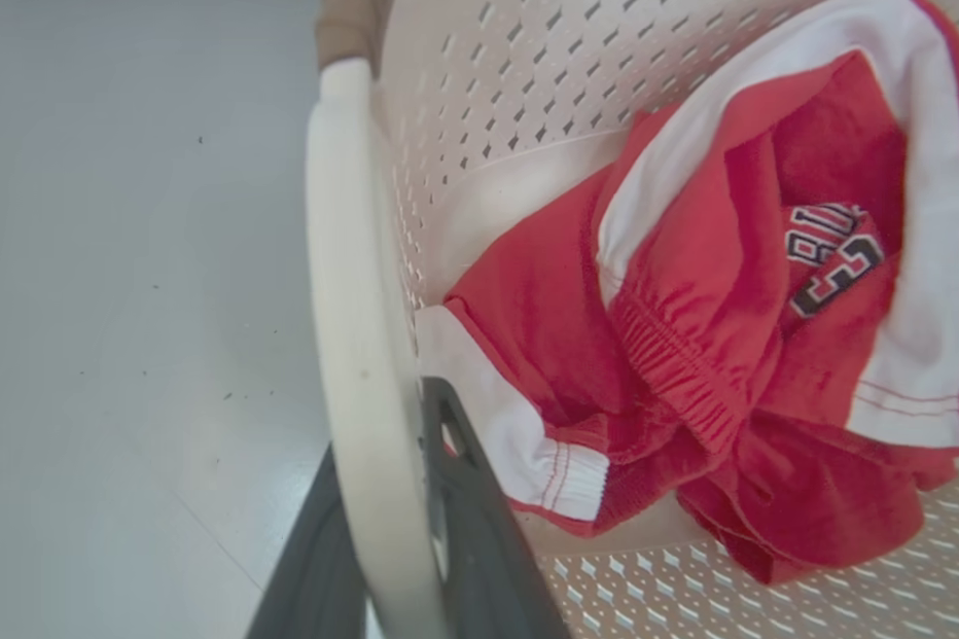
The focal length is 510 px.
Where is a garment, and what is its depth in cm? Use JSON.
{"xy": [723, 331], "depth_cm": 15.1}
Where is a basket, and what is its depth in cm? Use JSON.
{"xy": [526, 51], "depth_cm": 14.9}
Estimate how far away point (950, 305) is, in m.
0.146
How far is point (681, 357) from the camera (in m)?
0.152
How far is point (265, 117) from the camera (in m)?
0.227
